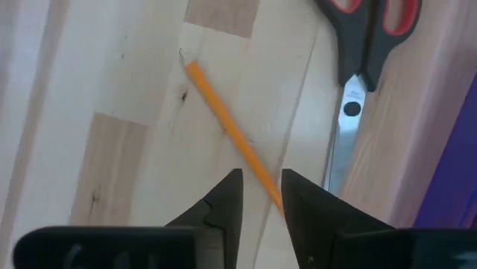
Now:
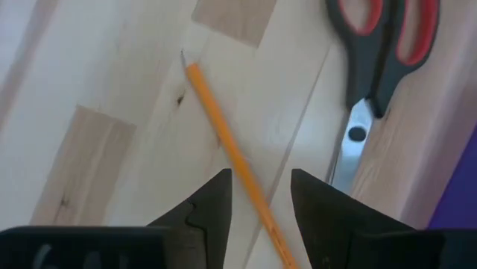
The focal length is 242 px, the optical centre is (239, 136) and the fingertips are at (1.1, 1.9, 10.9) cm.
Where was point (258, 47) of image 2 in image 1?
[251, 39]
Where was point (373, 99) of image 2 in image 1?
[365, 73]
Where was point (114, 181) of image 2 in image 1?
[135, 178]
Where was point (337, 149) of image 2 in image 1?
[334, 126]
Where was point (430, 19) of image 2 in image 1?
out of view
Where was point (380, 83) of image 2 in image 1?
[369, 57]
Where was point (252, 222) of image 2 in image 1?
[262, 201]
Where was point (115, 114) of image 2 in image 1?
[128, 117]
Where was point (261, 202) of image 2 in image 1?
[268, 182]
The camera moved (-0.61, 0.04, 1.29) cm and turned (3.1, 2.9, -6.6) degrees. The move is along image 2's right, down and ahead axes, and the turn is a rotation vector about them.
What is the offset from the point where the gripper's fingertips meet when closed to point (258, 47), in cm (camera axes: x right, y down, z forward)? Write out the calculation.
In image 1: (251, 39)
Lens distortion: small
Corrected for the turn = (251, 39) rotated by (-3.1, -2.9, 6.6) degrees = (249, 55)
Disparity in x = 249 - 258 = -9 px, too small to triangulate
Estimated depth ≈ 15.5 cm
Right of the camera = (x - centre x) × depth / focal length = (258 - 239) × 15.5 / 242 = 1.2 cm
Down from the camera = (y - centre y) × depth / focal length = (47 - 136) × 15.5 / 242 = -5.7 cm
Offset = (right, down, depth) - fingertips = (1.2, -5.7, 15.5) - (1.1, 1.9, 10.9) = (0.1, -7.6, 4.6) cm
Between the fingers? no
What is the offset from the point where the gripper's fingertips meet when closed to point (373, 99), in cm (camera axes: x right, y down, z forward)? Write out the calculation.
In image 1: (365, 73)
Lens distortion: small
Corrected for the turn = (365, 73) rotated by (-3.1, -2.9, 6.6) degrees = (354, 102)
Disparity in x = 354 - 373 = -19 px
Pixels from centre = 354 - 239 = 115 px
Depth = (focal length × move right - pixels from centre × move ahead) / disparity = (242 × (-0.61) - 115 × 1.29) / (-19) = (-147.62 - 148.35) / (-19) = -295.97 / (-19) = 15.6 cm
Right of the camera ≈ 8.8 cm
Down from the camera ≈ -2.4 cm
Offset = (right, down, depth) - fingertips = (8.8, -2.4, 15.6) - (1.1, 1.9, 10.9) = (7.7, -4.3, 4.7) cm
Between the fingers? no
